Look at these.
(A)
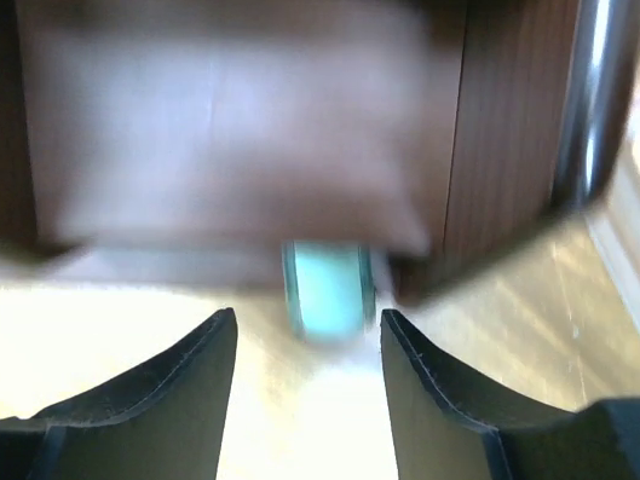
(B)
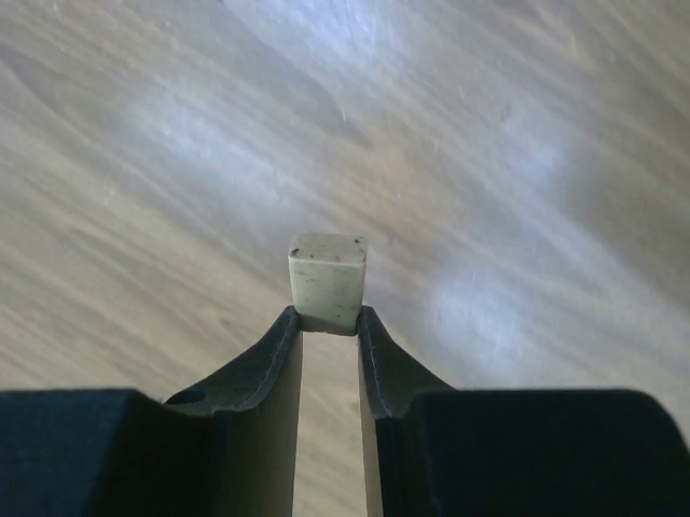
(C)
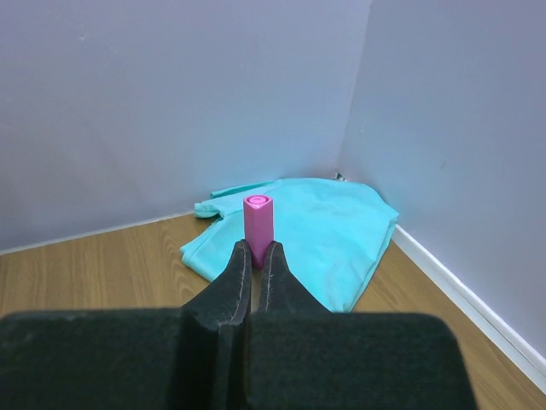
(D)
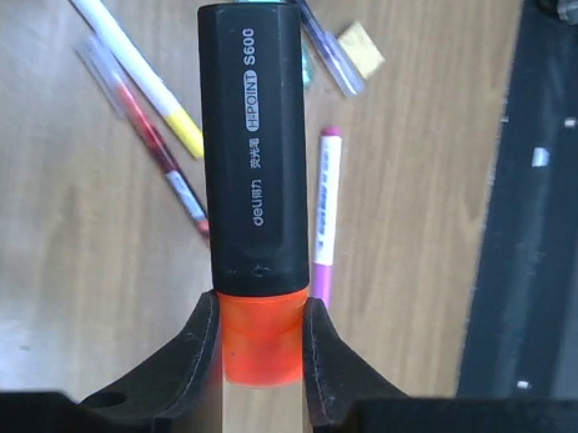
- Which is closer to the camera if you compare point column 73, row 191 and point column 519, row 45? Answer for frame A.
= point column 519, row 45
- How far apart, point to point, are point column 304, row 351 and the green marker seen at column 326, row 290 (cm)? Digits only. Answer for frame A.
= 8.1
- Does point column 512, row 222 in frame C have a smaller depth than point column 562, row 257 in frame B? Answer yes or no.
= No.
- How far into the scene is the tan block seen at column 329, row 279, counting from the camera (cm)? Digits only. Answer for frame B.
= 12.3
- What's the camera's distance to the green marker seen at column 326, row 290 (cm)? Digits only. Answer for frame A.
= 13.1
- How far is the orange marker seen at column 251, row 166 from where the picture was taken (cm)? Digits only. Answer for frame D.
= 12.4
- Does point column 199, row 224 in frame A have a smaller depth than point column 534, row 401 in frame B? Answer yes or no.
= No.
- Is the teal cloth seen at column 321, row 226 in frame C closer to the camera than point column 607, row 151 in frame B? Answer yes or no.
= No.
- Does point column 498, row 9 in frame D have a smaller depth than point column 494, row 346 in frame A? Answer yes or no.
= No.
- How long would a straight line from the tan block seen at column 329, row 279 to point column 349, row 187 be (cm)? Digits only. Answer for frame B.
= 9.4
